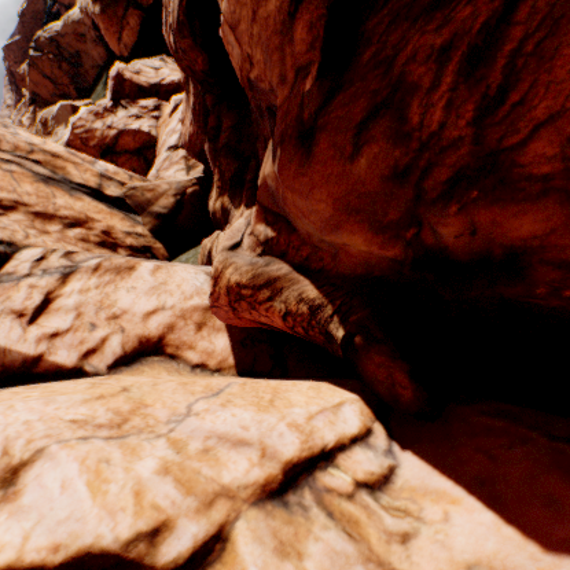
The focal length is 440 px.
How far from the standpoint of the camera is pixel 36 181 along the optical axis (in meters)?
19.4

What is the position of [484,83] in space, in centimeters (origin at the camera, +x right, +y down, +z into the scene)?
(240, -241, 521)

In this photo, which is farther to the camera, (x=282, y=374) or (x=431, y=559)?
(x=282, y=374)

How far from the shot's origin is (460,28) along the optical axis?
5.20 m

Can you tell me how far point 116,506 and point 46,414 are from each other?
2.81 metres

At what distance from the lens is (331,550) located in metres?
5.78

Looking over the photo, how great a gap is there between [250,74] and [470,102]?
195 inches

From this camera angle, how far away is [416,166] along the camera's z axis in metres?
6.30

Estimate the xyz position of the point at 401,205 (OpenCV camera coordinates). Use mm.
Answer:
(1870, -1249, 6900)

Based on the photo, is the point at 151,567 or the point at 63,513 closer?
the point at 151,567

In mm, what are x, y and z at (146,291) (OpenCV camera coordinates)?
(-4013, 235, 13249)

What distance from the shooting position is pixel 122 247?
64.7ft

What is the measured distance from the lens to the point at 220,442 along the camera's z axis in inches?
285

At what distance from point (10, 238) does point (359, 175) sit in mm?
13377

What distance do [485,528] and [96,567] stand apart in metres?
5.08

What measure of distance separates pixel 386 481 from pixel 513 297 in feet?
11.4

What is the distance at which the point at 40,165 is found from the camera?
20.5m

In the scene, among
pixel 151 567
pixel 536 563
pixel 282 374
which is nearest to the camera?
pixel 536 563

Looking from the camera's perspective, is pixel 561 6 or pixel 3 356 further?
pixel 3 356

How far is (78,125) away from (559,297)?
37.1 meters

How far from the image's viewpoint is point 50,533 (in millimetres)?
6279

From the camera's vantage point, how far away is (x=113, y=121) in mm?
34888

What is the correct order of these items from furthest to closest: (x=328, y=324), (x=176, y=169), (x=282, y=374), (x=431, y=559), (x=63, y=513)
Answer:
(x=176, y=169) → (x=282, y=374) → (x=328, y=324) → (x=63, y=513) → (x=431, y=559)
